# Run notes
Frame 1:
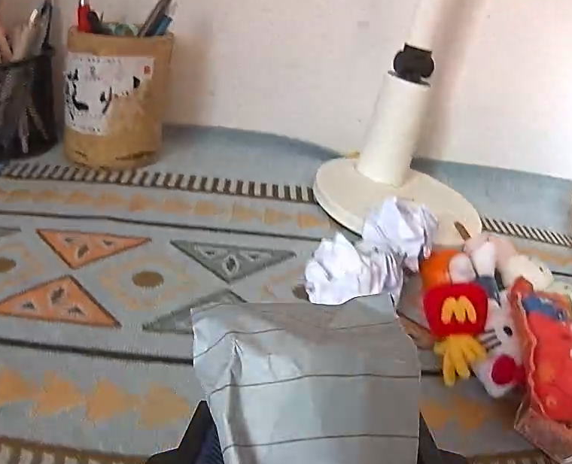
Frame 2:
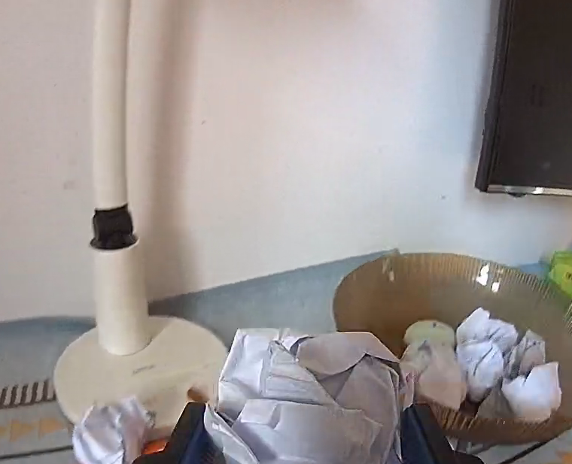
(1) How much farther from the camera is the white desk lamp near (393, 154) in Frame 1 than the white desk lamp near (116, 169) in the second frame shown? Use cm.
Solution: 7.1
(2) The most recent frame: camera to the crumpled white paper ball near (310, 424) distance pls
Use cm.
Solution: 9.0
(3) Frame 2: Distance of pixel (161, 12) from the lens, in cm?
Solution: 37.4
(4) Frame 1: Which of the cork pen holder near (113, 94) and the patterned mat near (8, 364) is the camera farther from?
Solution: cork pen holder
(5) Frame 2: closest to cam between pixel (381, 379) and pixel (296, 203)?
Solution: pixel (381, 379)
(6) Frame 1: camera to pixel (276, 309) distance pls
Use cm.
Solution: 11.6
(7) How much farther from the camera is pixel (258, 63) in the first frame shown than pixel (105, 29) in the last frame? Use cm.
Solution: 14.8
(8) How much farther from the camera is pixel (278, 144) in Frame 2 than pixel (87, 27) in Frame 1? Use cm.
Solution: 12.6
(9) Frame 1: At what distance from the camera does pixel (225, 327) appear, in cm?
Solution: 10.7
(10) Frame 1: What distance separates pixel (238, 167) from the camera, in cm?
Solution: 43.6
